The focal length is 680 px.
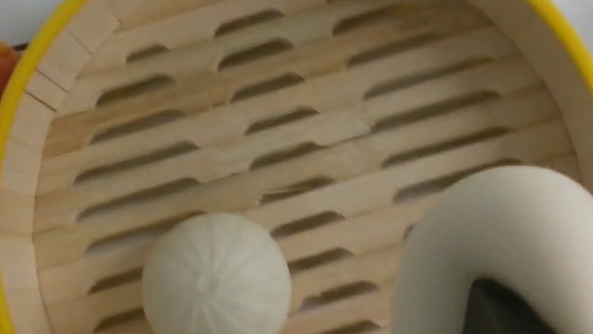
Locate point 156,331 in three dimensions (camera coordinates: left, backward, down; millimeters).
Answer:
(46, -221, 54)

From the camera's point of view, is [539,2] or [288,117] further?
[288,117]

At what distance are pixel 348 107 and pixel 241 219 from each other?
0.066m

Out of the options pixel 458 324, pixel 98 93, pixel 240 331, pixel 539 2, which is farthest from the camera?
pixel 98 93

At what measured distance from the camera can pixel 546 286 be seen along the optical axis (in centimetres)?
9.8

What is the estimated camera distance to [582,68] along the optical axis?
235mm

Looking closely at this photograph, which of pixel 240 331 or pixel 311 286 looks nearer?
pixel 240 331

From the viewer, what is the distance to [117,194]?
0.254 metres

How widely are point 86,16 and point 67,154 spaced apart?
2.04 inches

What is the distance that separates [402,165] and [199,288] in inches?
3.56

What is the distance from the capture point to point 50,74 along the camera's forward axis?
0.793ft

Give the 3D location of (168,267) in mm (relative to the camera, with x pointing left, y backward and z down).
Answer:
(41, -217, 32)

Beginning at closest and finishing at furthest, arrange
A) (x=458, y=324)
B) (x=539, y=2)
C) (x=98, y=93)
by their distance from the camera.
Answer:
1. (x=458, y=324)
2. (x=539, y=2)
3. (x=98, y=93)

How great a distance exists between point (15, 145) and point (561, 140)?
19.5cm

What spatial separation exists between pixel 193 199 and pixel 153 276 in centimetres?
4.2

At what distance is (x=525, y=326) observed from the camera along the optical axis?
0.101 m

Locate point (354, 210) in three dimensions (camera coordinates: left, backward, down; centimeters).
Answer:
(-2.1, -25.1, 1.6)

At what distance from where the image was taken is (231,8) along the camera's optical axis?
0.888ft

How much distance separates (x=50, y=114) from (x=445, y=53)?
15.1cm

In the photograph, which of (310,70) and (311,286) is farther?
(310,70)

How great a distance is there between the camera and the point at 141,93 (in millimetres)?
265

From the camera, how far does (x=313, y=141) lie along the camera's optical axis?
0.853 ft

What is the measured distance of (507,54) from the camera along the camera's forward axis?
26.0cm
